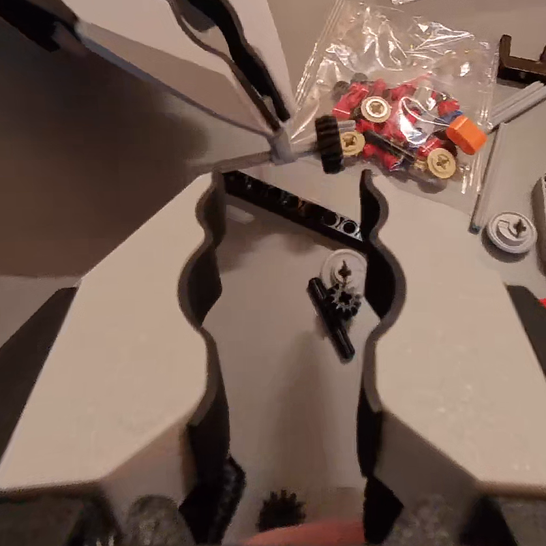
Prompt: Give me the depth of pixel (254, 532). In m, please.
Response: 0.165 m

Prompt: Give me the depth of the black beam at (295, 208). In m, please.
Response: 0.202 m

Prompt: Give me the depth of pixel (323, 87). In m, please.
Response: 0.232 m

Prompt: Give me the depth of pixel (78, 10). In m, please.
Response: 0.144 m

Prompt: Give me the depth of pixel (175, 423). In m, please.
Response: 0.071 m

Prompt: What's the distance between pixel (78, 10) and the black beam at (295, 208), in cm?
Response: 9.8 cm

